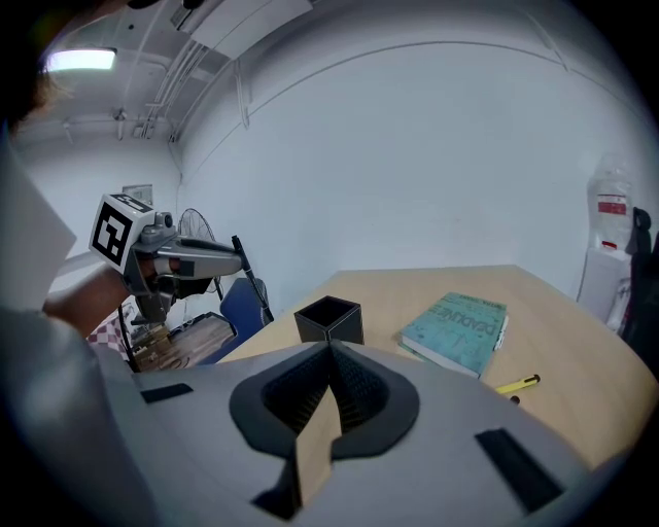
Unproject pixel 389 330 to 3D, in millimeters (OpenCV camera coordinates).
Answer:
(143, 163, 345)

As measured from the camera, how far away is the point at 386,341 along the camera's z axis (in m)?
0.31

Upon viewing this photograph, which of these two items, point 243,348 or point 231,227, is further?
point 231,227

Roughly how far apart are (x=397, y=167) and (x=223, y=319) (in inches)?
104.40

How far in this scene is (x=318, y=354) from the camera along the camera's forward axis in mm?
91

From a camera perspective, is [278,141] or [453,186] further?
[278,141]

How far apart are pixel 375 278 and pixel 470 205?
583 mm

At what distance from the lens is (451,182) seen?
573 millimetres

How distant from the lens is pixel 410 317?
378 millimetres

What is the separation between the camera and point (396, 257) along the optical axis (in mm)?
782

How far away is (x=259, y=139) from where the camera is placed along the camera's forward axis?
940mm

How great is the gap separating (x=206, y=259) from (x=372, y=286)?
22.96 inches

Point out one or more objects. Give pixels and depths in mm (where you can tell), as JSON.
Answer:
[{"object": "black square pen holder", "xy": [330, 320]}, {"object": "teal book", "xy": [458, 330], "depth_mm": 240}, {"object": "yellow pen", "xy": [516, 386]}]

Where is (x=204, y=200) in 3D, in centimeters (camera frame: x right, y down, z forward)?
(-145.7, -73.5, 144.1)

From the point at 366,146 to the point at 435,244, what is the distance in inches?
24.14

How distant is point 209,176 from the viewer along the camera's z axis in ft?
4.30

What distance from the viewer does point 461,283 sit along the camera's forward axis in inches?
19.09
